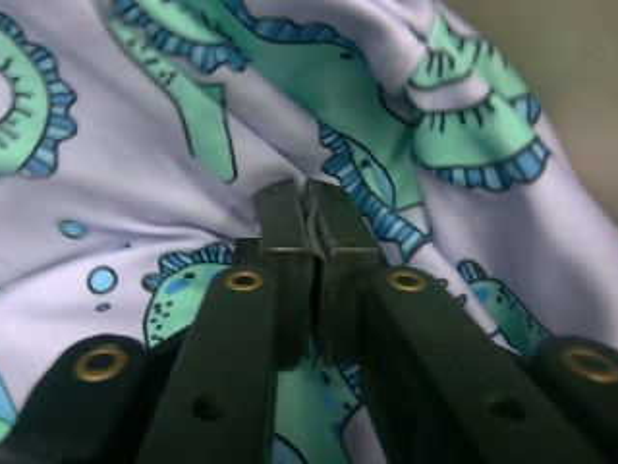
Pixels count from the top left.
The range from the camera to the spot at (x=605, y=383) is 6.1 cm.
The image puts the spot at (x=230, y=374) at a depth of 5.6 cm.
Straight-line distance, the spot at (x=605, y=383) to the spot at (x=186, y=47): 11.3 cm.
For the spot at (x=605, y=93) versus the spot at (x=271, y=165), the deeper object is the spot at (x=605, y=93).
